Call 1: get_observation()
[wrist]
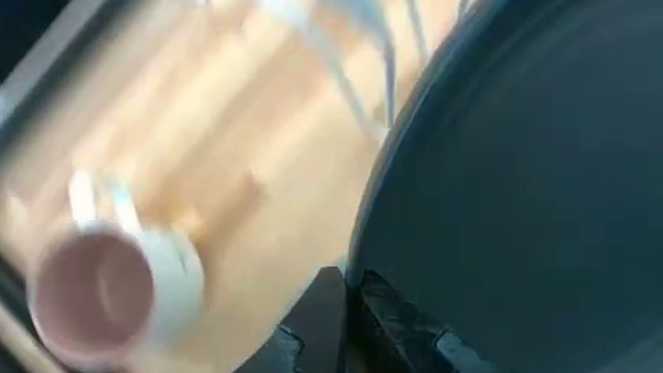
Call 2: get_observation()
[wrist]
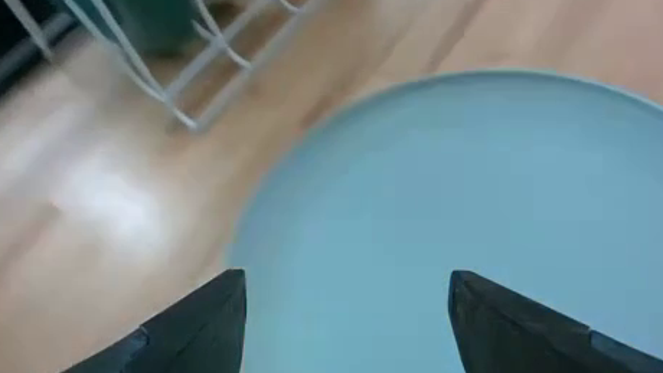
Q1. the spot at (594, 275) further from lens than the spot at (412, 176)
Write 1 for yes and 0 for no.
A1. 0

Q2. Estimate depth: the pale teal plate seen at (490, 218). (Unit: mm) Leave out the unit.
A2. 263

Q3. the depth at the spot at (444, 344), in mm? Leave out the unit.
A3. 228

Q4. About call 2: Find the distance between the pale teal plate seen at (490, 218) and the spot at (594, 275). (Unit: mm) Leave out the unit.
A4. 57

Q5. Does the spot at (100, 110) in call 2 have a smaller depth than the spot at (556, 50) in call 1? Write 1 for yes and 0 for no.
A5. 0

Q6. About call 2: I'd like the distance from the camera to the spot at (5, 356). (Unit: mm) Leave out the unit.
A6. 285

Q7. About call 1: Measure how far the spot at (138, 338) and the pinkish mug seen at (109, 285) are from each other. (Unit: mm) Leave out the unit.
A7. 53

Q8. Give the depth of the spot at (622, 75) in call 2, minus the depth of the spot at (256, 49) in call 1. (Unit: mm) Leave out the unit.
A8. -100

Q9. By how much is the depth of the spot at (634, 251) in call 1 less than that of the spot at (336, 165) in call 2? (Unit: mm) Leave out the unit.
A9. 162

